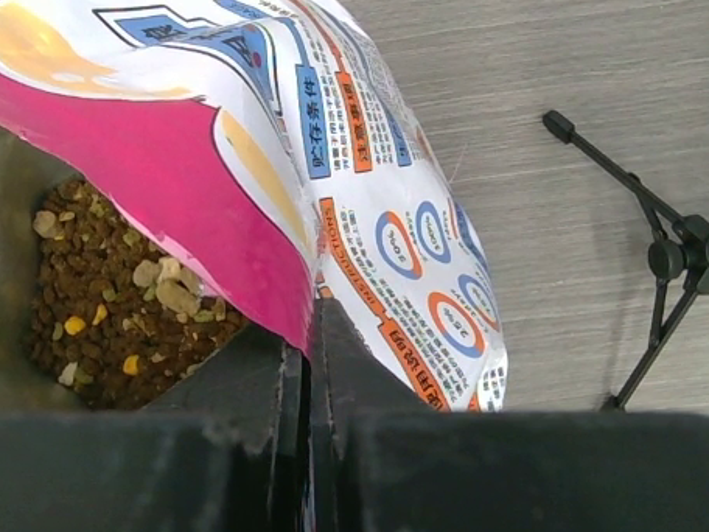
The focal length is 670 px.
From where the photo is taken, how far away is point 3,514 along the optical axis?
0.031 metres

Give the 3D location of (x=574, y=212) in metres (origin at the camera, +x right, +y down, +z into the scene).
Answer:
(0.138, -0.034, 0.429)

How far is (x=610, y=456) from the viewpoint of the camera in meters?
0.035

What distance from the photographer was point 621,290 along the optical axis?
16.85 inches

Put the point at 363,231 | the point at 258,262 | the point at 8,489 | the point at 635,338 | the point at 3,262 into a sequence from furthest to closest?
the point at 635,338 > the point at 3,262 > the point at 363,231 > the point at 258,262 > the point at 8,489

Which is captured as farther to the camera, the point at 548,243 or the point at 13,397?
the point at 548,243

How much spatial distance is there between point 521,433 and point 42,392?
1.010 feet

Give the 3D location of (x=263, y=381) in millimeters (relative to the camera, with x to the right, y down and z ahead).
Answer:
(-13, 16, 94)

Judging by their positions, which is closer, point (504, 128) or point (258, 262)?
point (258, 262)

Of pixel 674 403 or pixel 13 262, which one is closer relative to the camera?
pixel 13 262

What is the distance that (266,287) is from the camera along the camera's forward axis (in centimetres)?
9.8

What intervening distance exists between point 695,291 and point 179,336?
0.269 metres

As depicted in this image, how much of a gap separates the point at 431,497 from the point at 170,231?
65 mm

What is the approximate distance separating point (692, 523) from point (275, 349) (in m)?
0.079

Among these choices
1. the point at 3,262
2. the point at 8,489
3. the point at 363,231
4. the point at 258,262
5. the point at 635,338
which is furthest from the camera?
the point at 635,338

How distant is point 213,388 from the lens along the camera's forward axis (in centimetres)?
9.1

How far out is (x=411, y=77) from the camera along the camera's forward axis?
431mm

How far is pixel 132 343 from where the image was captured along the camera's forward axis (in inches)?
11.97

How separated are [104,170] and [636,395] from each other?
1.337ft

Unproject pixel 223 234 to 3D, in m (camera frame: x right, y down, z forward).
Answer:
(-0.019, -0.005, 0.095)

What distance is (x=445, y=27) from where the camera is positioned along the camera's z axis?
0.432 meters

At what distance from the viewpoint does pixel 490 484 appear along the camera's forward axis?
0.034 metres

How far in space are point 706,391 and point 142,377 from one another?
0.339m
